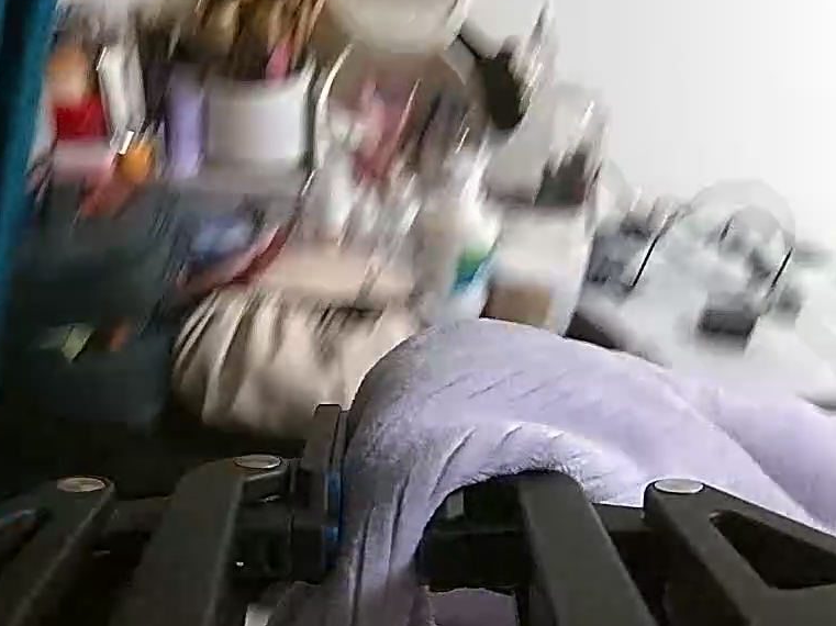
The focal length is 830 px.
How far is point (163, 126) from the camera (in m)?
0.89
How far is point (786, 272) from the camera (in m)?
1.11
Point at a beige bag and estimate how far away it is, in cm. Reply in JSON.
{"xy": [260, 358], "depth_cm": 63.9}
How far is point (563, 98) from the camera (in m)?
1.08
